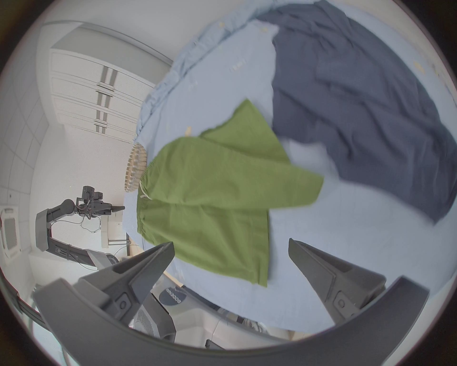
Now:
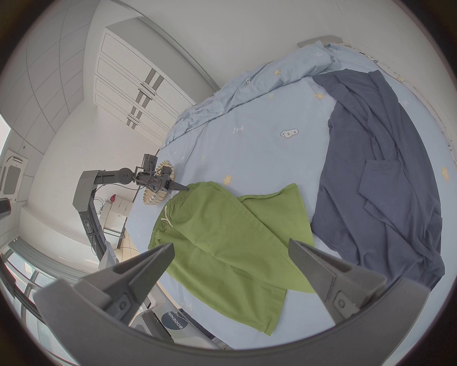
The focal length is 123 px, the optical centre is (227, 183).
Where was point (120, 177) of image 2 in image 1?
moved
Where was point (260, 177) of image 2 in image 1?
[215, 112]
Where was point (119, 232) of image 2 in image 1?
[124, 240]
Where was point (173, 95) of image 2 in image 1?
[131, 85]
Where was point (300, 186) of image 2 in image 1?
[254, 100]
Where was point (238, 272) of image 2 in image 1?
[211, 212]
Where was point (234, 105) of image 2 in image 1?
[187, 68]
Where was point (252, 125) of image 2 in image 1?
[204, 75]
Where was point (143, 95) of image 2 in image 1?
[103, 95]
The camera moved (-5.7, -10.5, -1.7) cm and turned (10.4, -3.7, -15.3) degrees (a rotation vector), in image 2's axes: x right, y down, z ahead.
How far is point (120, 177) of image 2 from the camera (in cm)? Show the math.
Same point in image 1: it moved, so can't triangulate
Depth by eye ≈ 33.7 cm
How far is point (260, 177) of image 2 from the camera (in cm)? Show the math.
Same point in image 1: (215, 112)
Lens distortion: too large to triangulate
Depth by eye ≈ 31.7 cm
